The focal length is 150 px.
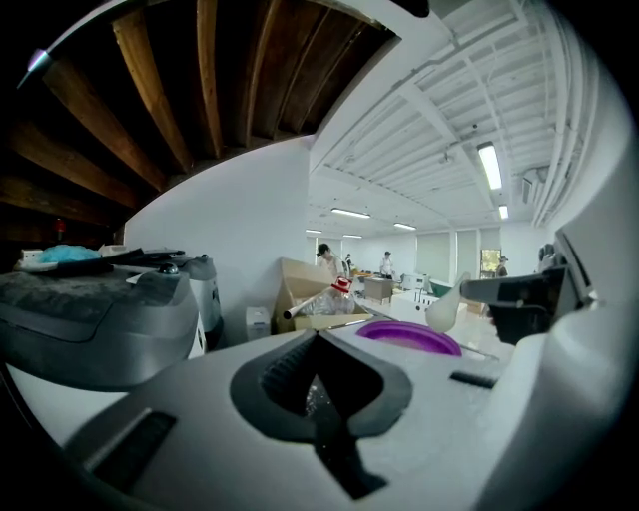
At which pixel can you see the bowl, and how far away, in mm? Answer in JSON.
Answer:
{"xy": [409, 335], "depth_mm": 238}

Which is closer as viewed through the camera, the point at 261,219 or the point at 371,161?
the point at 261,219

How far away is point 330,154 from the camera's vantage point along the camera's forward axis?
5.197ft

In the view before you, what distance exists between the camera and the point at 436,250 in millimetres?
4666

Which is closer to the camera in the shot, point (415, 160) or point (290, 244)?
point (290, 244)

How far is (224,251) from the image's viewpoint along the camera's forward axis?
1.154 meters

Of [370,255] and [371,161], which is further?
[370,255]

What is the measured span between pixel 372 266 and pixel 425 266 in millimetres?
2082

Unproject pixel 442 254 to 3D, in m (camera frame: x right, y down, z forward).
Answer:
(4.510, -0.063, 4.475)

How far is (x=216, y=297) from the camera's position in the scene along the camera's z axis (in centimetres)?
87.1

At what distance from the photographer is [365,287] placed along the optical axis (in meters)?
4.625

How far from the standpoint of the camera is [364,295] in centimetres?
463.8

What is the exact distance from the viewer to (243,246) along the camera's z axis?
4.025 ft

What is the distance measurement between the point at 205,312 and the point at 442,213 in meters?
5.606

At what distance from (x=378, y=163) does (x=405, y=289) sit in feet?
15.786

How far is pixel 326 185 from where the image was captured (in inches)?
109.18

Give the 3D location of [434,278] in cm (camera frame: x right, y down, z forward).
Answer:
(430.2, 84.9, 464.3)

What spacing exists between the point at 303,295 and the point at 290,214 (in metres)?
0.781
